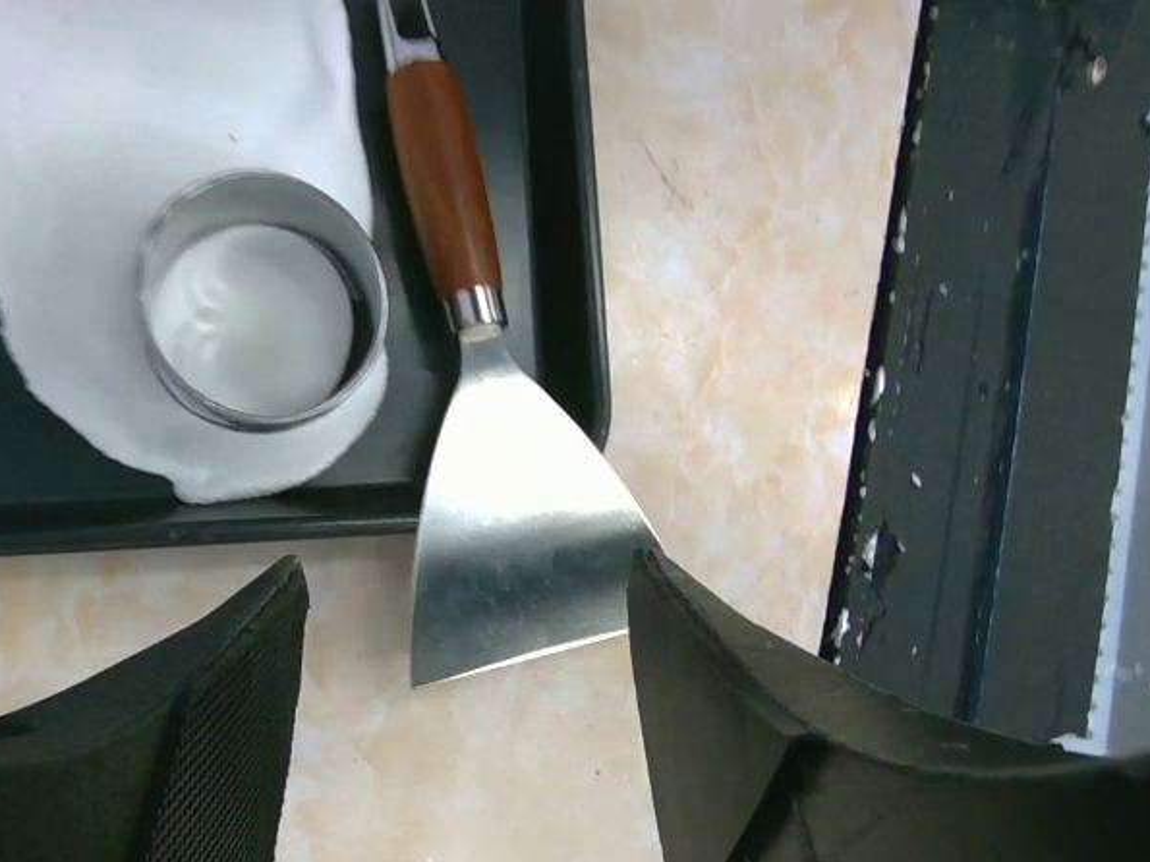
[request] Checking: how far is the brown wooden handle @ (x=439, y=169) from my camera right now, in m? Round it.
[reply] 0.26 m
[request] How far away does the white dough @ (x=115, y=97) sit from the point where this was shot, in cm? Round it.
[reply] 25 cm
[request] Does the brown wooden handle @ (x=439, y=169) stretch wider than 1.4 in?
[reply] no
